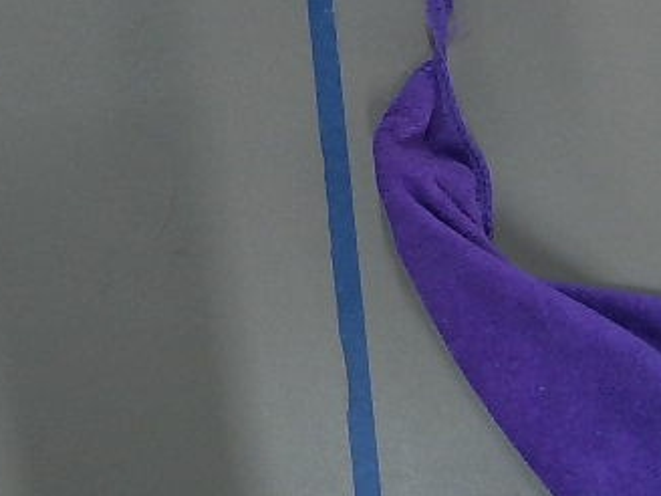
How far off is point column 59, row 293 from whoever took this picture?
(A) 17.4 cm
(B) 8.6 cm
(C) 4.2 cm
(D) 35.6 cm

D

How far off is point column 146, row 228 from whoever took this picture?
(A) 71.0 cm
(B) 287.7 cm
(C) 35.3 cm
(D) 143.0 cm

C

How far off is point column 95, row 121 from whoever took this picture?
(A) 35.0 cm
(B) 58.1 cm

A

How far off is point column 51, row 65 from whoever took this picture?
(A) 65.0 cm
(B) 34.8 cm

B

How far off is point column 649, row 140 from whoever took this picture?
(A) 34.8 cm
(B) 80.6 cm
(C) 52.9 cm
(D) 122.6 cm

A

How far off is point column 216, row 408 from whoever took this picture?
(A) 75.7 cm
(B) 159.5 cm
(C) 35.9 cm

C

